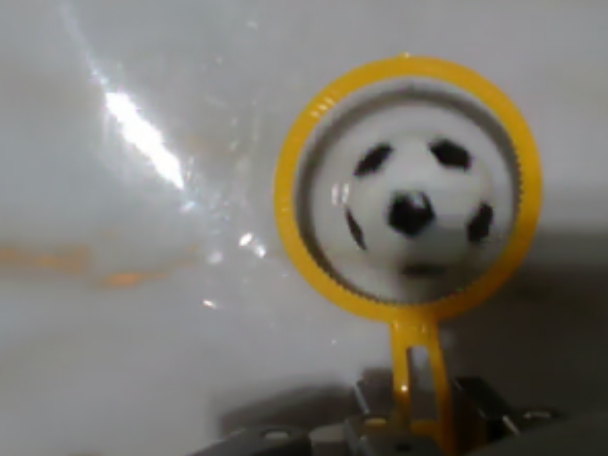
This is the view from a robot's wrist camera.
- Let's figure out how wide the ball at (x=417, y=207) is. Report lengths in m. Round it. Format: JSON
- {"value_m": 0.04}
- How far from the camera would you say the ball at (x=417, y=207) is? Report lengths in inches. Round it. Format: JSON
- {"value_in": 9}
